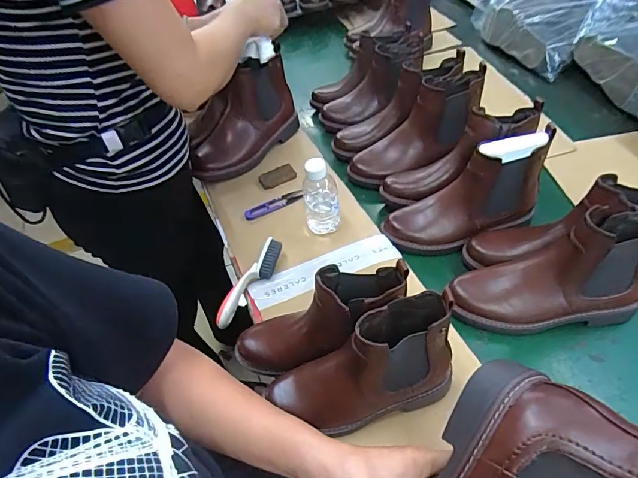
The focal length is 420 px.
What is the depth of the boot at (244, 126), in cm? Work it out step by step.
Edge pixels: (279, 53), (199, 179)
Actual size across the line of sight ≈ 30.2 cm
Apparent size = sqrt((279 - 199)^2 + (179 - 53)^2) = 149 px
Depth = focal length * actual size / apparent size = 420 * 30.2 / 149 = 85.1 cm
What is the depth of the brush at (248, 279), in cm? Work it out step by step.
Edge pixels: (280, 243), (218, 328)
Actual size across the line of sight ≈ 16.9 cm
Apparent size = sqrt((280 - 218)^2 + (328 - 243)^2) = 105 px
Depth = focal length * actual size / apparent size = 420 * 16.9 / 105 = 67.6 cm
